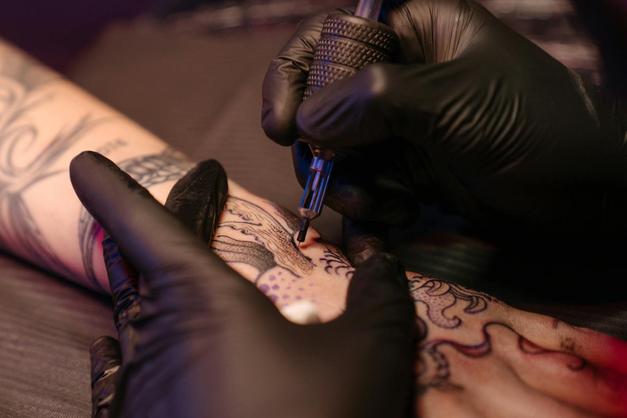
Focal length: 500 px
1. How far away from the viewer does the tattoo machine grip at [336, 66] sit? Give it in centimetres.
17.1 centimetres, roughly.
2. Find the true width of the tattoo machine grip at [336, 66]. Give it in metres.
Approximately 0.029 metres.
